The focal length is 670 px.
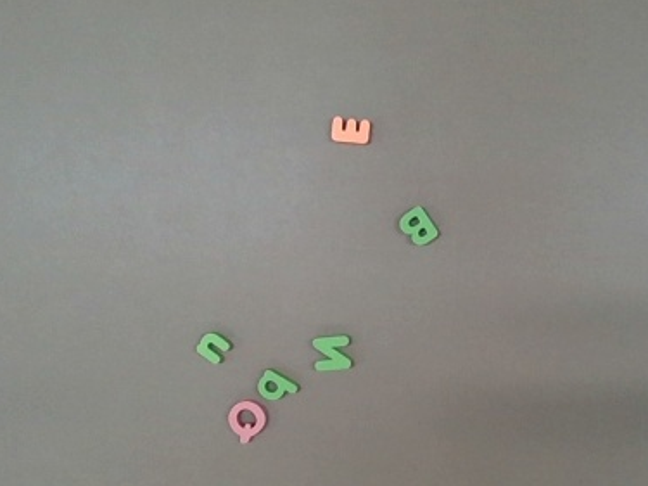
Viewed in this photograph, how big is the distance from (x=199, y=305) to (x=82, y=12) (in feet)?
0.892

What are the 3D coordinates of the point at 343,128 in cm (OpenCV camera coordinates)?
(1.8, -9.7, 58.9)

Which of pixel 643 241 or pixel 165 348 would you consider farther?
pixel 165 348

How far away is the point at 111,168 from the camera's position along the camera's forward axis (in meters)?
0.614

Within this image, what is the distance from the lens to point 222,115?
60.3cm

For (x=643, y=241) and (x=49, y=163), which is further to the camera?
(x=49, y=163)

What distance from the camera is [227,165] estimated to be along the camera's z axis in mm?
603

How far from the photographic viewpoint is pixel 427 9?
0.582 m

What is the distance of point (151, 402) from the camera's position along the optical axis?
0.613 metres

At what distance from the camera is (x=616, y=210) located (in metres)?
0.565

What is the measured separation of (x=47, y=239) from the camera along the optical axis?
2.041ft

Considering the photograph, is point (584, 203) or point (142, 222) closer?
point (584, 203)

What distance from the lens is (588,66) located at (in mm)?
567

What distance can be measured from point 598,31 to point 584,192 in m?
0.136

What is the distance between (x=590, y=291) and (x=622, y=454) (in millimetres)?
150

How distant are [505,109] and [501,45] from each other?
54mm

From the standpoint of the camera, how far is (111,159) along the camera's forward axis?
2.016ft

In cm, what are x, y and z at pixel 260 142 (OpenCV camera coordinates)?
(-5.4, -8.6, 59.9)

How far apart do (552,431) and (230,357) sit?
0.970ft

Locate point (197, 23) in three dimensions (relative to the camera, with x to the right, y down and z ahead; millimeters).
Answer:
(-107, -187, 604)

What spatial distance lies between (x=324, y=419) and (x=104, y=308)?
221mm
